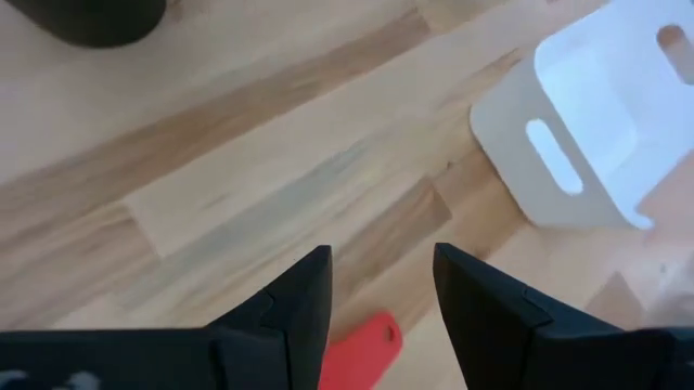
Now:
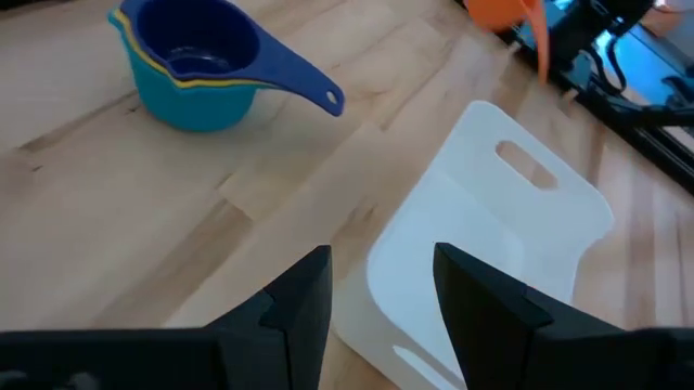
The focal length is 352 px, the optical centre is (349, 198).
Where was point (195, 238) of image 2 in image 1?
[390, 29]
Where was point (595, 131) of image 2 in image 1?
out of view
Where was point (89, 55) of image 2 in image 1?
out of view
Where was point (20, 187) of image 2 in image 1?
out of view
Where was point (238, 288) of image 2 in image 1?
[411, 74]
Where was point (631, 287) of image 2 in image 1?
out of view
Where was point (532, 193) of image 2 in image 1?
[678, 86]
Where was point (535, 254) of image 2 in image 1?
[651, 145]
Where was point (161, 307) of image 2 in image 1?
[363, 64]
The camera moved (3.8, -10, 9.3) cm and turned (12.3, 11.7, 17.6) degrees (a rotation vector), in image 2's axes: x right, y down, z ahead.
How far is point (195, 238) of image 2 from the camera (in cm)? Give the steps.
In image 1: (390, 29)
Lens distortion: small
Without the rotation = (390, 29) rotated by (-12.3, -11.7, -17.6) degrees = (280, 119)
Shift in y = 119 - 238 = -119 px
Pixels from centre = 119 - 198 = -79 px
Depth = (focal length × move down - pixels from centre × move ahead) / shift = (352 × (-10) - (-79) × 9.3) / (-119) = (-3520 - (-734.7)) / (-119) = -2785.3 / (-119) = 23.4 cm
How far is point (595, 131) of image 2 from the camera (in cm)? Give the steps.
In image 1: out of view, so can't triangulate
Estimated depth ≈ 53.9 cm
